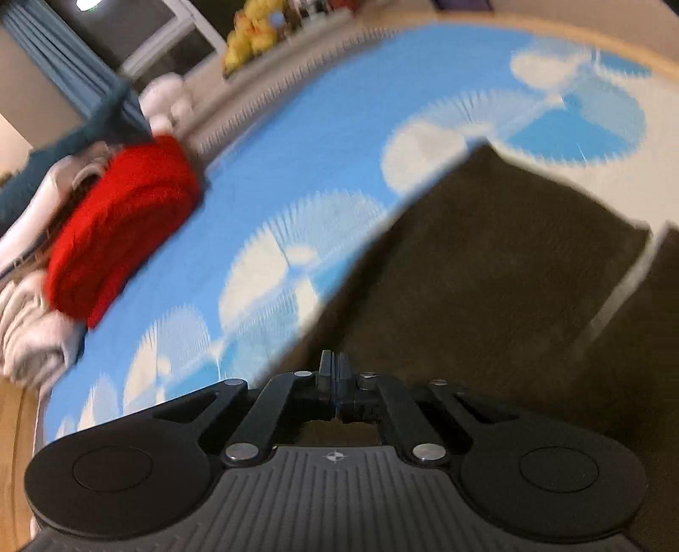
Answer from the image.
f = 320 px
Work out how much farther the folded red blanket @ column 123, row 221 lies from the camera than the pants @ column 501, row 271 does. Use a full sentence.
Relative to the camera, the folded red blanket @ column 123, row 221 is deeper than the pants @ column 501, row 271 by 39.2 cm.
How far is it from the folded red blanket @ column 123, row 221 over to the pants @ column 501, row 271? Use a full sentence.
As the crow flies, the folded red blanket @ column 123, row 221 to the pants @ column 501, row 271 is 77.5 cm.
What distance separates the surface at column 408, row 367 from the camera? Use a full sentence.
The camera is separated from the surface at column 408, row 367 by 23.7 cm.
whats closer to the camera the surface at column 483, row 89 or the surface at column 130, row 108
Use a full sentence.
Looking at the surface at column 483, row 89 and the surface at column 130, row 108, what sits nearer the lens is the surface at column 483, row 89.
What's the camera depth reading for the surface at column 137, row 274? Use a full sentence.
The estimated depth of the surface at column 137, row 274 from the camera is 74.3 cm.
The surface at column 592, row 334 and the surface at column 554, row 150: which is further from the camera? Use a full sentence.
Checking the surface at column 592, row 334 against the surface at column 554, row 150, the farther from the camera turns out to be the surface at column 554, row 150.
